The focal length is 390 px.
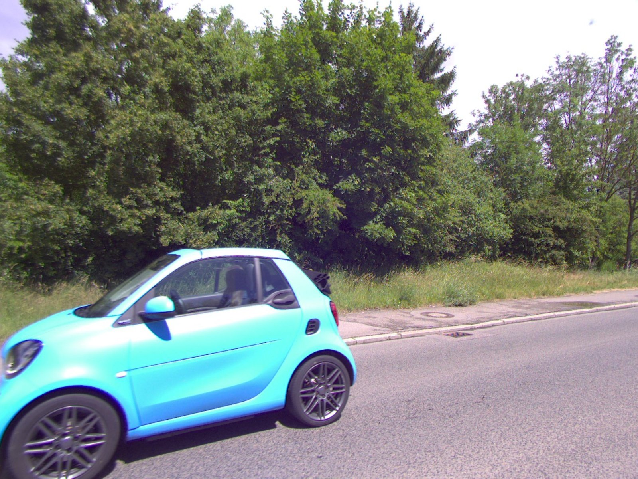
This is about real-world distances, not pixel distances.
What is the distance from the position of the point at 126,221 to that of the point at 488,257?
18.4 m

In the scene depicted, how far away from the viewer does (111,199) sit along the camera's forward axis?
8985mm

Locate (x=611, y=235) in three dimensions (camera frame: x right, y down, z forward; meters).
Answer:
(32.02, -0.46, 42.23)

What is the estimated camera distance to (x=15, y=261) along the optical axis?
31.4ft

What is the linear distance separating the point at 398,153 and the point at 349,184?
7.06ft

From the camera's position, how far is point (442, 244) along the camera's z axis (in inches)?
678

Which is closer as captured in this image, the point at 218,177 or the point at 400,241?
the point at 218,177

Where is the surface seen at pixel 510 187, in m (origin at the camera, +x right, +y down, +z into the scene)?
(9.91, -2.56, 20.07)

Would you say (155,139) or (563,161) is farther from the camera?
(563,161)

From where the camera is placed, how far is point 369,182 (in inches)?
491

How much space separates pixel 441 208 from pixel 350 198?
356cm

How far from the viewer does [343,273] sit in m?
3.94

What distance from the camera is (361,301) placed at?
3758 mm

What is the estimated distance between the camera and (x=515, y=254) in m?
20.5

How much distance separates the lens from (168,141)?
1008 centimetres

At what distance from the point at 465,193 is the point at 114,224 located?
1341 cm

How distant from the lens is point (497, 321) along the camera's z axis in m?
8.66

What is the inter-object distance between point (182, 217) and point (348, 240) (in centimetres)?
571

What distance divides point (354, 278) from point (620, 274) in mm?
19968

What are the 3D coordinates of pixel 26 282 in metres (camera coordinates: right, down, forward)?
(-7.02, 0.99, 9.59)

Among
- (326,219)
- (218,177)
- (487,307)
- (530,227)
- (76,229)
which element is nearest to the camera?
(76,229)

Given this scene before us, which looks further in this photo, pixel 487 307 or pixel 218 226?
pixel 218 226

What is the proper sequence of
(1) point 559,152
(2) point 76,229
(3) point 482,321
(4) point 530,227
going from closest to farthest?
(3) point 482,321 → (2) point 76,229 → (4) point 530,227 → (1) point 559,152
